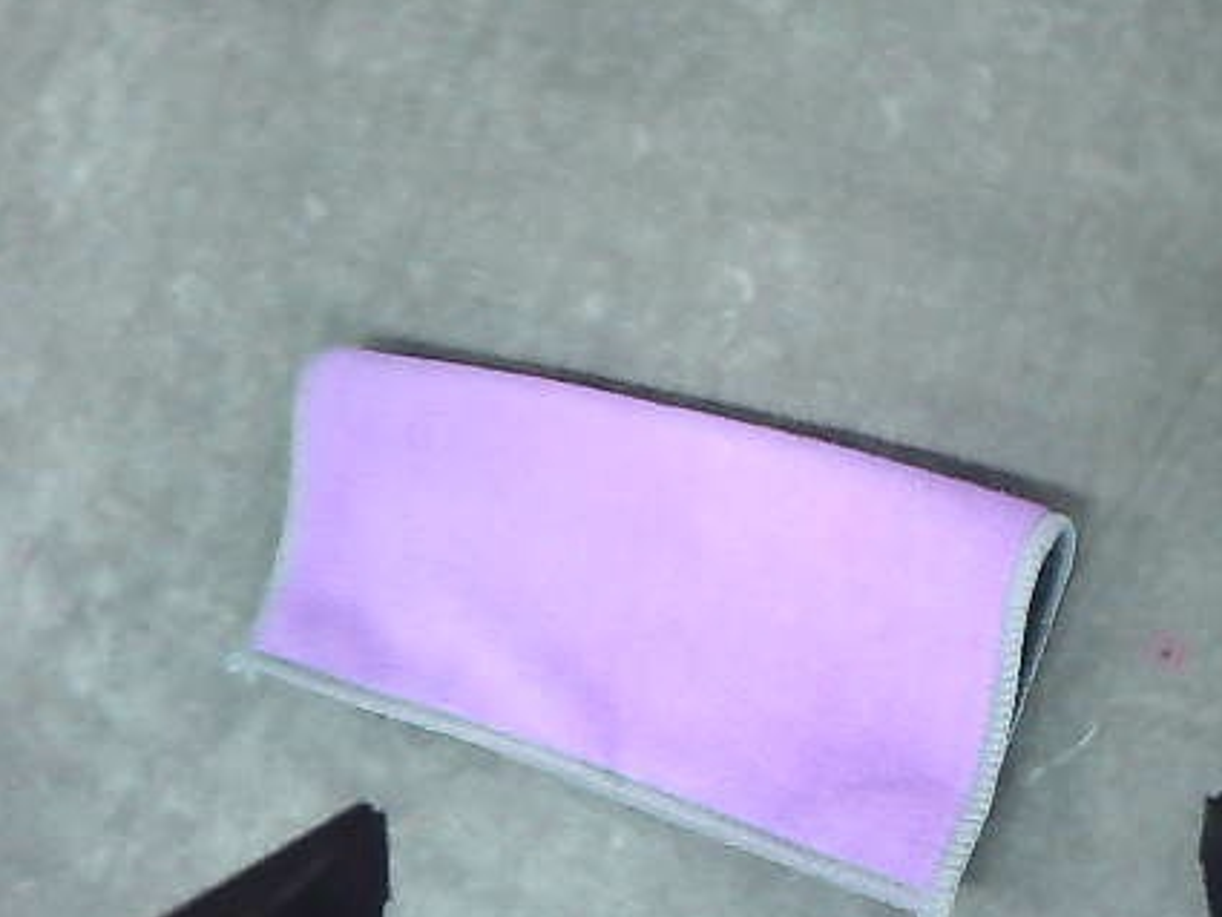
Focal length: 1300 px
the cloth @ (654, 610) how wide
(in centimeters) Approximately 11.4 centimeters.
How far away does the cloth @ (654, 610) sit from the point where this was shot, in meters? Approximately 0.373 meters.
